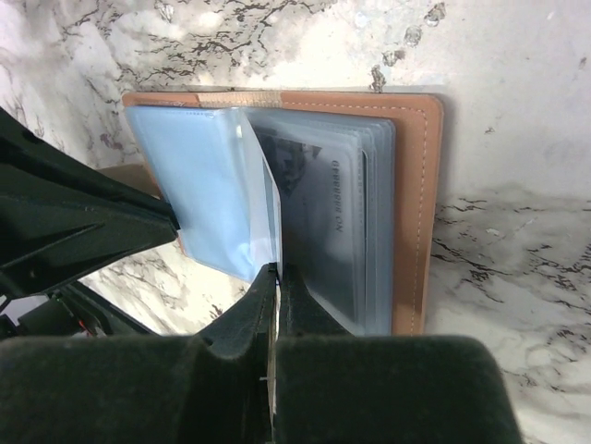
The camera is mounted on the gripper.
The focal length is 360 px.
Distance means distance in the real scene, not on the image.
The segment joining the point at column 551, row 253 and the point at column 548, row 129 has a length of 37 millimeters.
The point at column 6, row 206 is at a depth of 160 millimeters.
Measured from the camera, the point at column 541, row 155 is 94 millimeters away.
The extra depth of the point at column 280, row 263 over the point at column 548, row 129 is 47 millimeters.
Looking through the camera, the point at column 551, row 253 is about 104 millimeters away.
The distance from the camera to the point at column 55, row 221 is 171 millimeters.
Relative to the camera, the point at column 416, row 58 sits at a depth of 101 millimeters.
